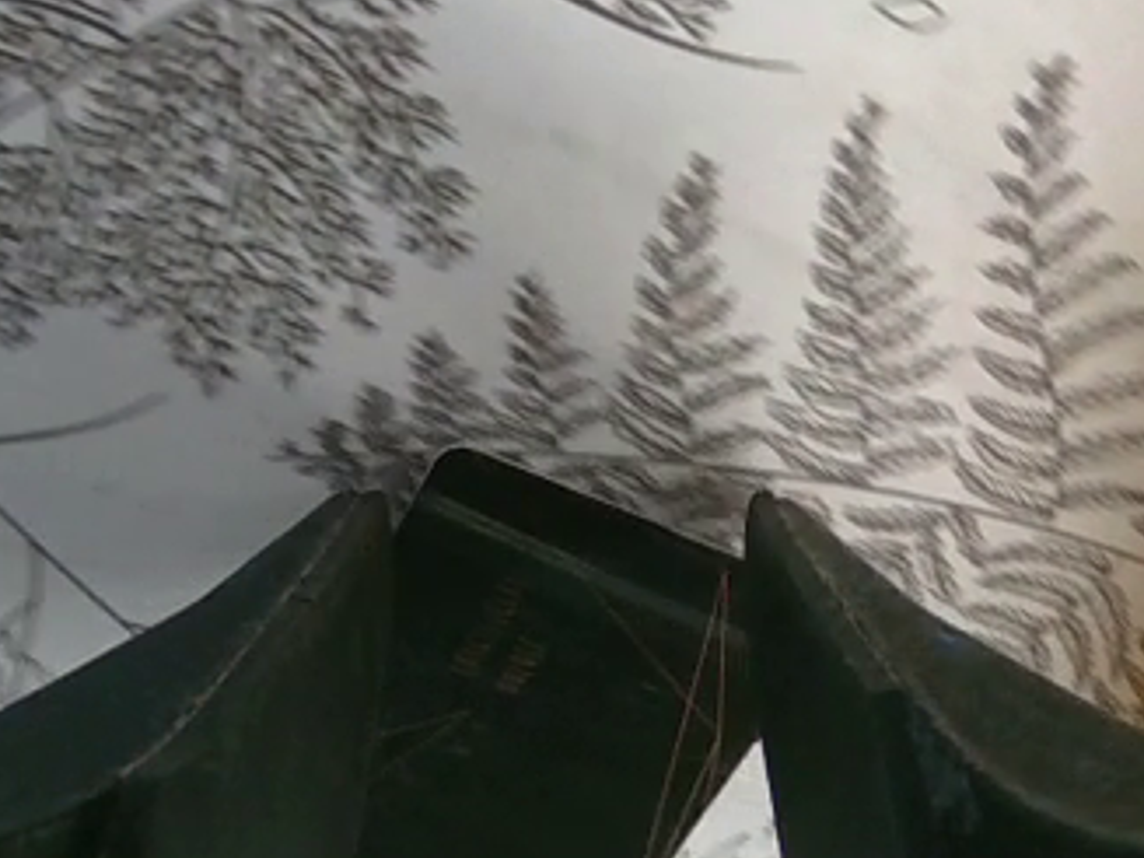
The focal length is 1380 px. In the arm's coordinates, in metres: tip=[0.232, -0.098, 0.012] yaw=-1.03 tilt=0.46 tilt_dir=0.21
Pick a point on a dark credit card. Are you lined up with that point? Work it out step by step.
Dark credit card: at (561, 709)
Where the gripper would land: (562, 528)
Offset right in the picture ≈ -0.001 m
Offset up in the picture ≈ -0.023 m
Picture right, in the arm's axes = (cos(yaw), sin(yaw)) = (cos(-1.03), sin(-1.03)) = (0.515, -0.857)
Picture up, in the arm's axes = (-sin(yaw), cos(yaw)) = (0.857, 0.515)
Move = offset right · picture right + offset up · picture up = -0.001 · (0.515, -0.857) + (-0.023) · (0.857, 0.515) = (-0.020, -0.011) m
Target = tip + move = (0.232, -0.098) + (-0.020, -0.011) = (0.212, -0.109) m
Length of the move = √((-0.020)² + (-0.011)²) = 0.023 m
Lined up (within 0.02 m)? 0.023 ≥ 0.02, so no
